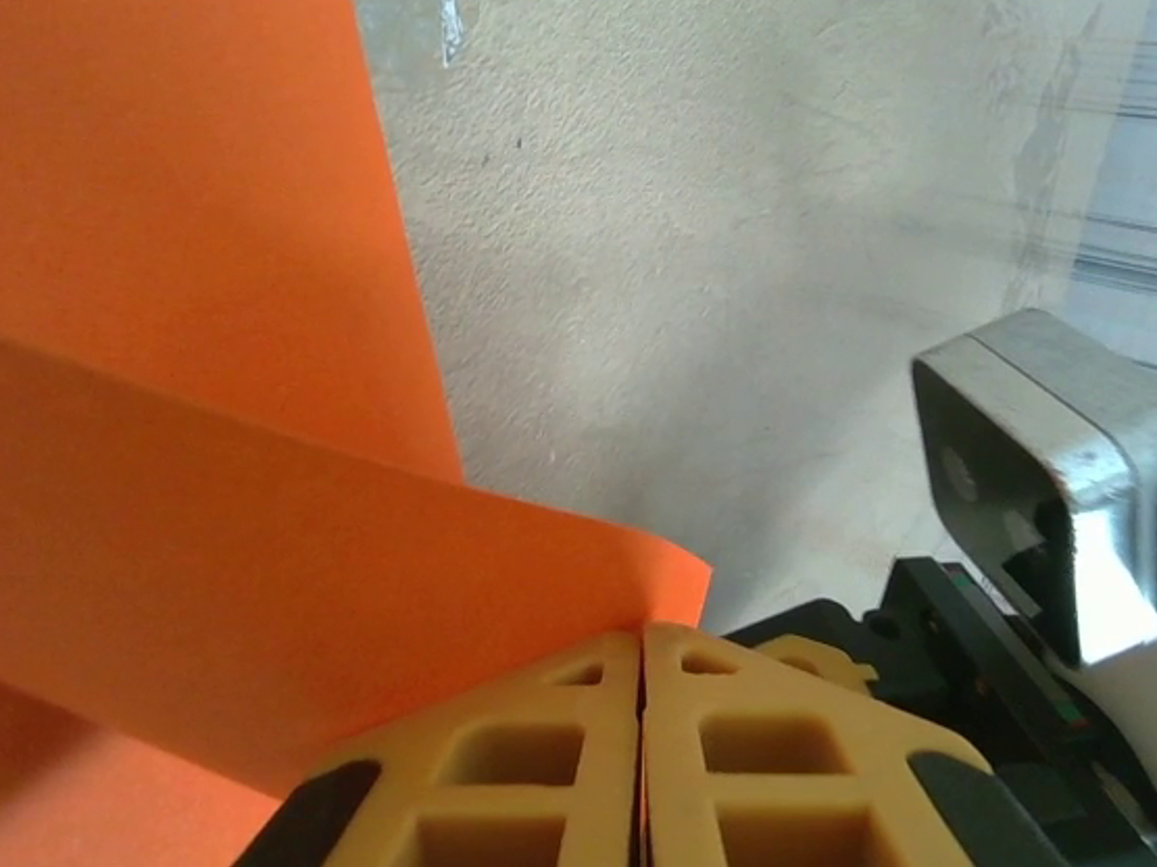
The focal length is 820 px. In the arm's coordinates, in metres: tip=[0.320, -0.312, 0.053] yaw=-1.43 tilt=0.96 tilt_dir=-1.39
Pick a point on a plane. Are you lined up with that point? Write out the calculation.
Plane: pixel (182, 559)
Where the gripper would land, going straight down: (425, 549)
Error right in the image ≈ -0.039 m
Error up in the image ≈ 0.032 m
Image right, in the arm's axes = (cos(yaw), sin(yaw)) = (cos(-1.43), sin(-1.43)) = (0.140, -0.990)
Image up, in the arm's axes = (-sin(yaw), cos(yaw)) = (0.990, 0.140)
Move = error right × image right + error up × image up = -0.039 × (0.140, -0.990) + 0.032 × (0.990, 0.140) = (0.026, 0.043) m
Goal = tip + move = (0.320, -0.312) + (0.026, 0.043) = (0.346, -0.269) m
Distance to move = √(0.026² + 0.043²) = 0.050 m
Lined up (within 0.02 m)? 0.050 ≥ 0.02, so no
